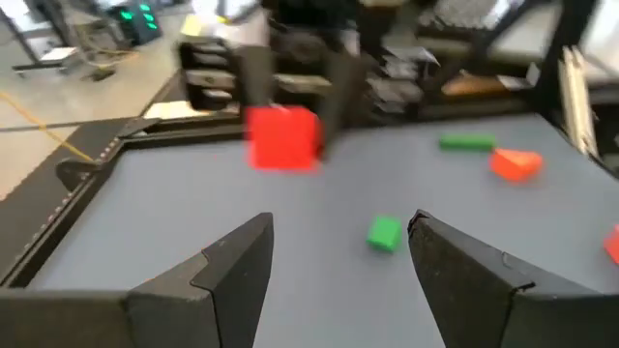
Looking at the picture, what's the actual width of the green cube at (385, 231) in mm? A rough figure will do. Answer in JSON. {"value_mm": 33}
How far back from the lens is the green cube at (385, 231) in mm? A rough figure will do. Answer in JSON. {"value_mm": 349}
